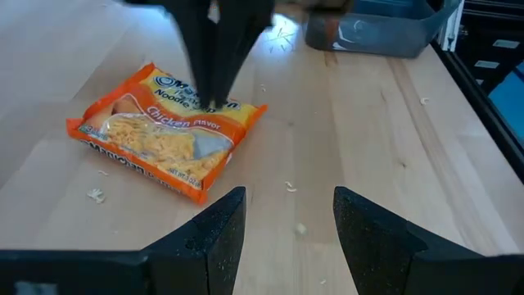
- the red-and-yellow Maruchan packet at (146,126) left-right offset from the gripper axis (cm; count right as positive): -11.4
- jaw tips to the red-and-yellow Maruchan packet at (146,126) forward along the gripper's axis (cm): 12.8
